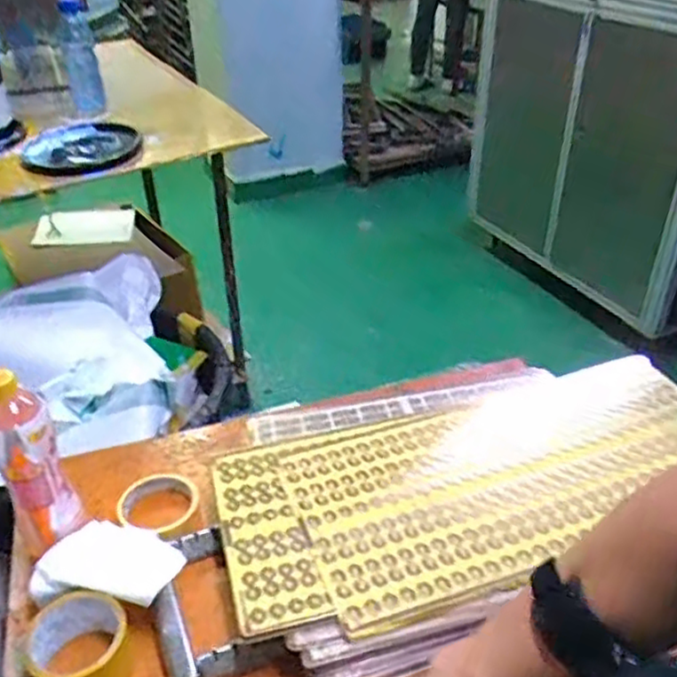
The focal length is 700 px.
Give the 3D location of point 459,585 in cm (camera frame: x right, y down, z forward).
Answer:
(11.4, 23.3, 65.6)

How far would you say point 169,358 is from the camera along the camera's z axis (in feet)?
4.040

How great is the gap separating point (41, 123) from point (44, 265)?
85.8 cm

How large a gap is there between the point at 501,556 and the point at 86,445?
21.93 inches

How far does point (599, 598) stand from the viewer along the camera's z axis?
40.6cm

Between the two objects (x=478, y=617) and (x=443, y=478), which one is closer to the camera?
(x=478, y=617)

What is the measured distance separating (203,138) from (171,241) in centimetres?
74.3

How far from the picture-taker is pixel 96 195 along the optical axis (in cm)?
226.4

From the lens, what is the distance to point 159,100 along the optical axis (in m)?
1.547

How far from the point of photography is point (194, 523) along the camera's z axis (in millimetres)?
799

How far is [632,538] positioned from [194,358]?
0.965 metres

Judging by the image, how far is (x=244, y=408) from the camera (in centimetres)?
205.2

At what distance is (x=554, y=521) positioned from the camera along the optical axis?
0.732m

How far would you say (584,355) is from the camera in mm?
2596

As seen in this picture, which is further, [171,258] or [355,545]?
[171,258]

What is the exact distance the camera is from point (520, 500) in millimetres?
765

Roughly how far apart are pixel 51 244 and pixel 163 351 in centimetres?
121.1

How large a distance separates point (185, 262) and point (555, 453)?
167.9 centimetres

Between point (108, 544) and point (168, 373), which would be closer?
point (108, 544)

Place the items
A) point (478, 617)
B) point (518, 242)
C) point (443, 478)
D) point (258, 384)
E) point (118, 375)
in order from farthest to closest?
1. point (518, 242)
2. point (258, 384)
3. point (118, 375)
4. point (443, 478)
5. point (478, 617)

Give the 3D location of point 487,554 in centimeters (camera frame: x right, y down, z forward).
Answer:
(14.8, 21.6, 69.5)

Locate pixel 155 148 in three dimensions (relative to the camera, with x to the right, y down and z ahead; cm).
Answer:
(-34.8, -36.1, 133.3)

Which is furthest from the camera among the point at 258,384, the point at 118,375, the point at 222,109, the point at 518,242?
the point at 518,242
